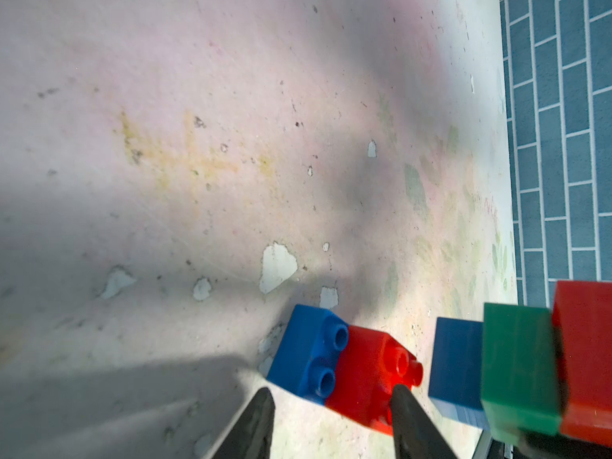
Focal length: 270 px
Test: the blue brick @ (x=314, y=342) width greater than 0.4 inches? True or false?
True
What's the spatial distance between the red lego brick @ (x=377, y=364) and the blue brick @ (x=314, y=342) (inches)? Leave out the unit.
1.0
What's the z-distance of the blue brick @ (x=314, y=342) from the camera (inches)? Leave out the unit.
4.0
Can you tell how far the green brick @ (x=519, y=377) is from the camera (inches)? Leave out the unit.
3.2
